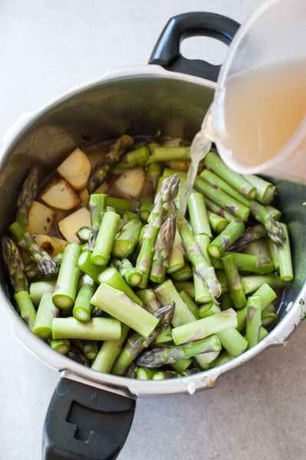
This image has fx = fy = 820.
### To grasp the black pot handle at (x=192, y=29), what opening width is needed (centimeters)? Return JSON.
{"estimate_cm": 6.4}

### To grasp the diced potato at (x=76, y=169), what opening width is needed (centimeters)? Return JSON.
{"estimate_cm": 2.4}

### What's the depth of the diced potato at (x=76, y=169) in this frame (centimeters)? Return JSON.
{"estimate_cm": 60.6}

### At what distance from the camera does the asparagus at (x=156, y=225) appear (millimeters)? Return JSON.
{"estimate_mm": 558}

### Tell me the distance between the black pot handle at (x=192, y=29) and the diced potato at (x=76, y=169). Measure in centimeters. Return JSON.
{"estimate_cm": 13.1}

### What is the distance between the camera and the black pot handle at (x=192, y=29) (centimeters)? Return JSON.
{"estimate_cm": 56.5}

